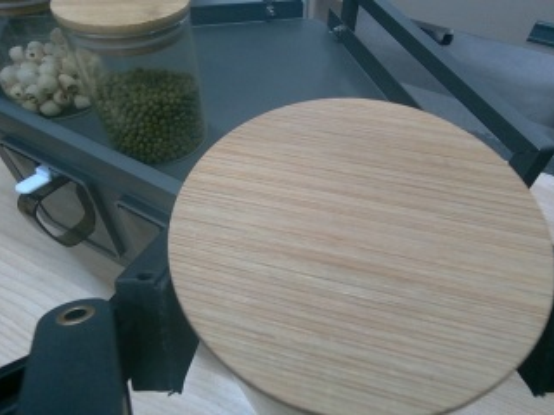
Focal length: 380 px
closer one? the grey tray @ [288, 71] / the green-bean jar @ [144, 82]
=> Comparing how far the grey tray @ [288, 71] and the green-bean jar @ [144, 82] are from the camera, the nearer is the green-bean jar.
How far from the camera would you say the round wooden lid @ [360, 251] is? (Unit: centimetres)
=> The round wooden lid @ [360, 251] is at a depth of 6.8 cm.
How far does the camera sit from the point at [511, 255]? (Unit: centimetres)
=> From the viewpoint of this photo, the point at [511, 255] is 6.5 cm away.
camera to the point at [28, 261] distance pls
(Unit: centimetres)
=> The range from the camera to the point at [28, 261] is 33.4 cm.
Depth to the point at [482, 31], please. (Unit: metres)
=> Measured from the camera, the point at [482, 31] is 1.334 m away.
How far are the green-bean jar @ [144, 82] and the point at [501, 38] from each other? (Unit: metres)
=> The real-world distance between the green-bean jar @ [144, 82] and the point at [501, 38] is approximately 1.529 m.
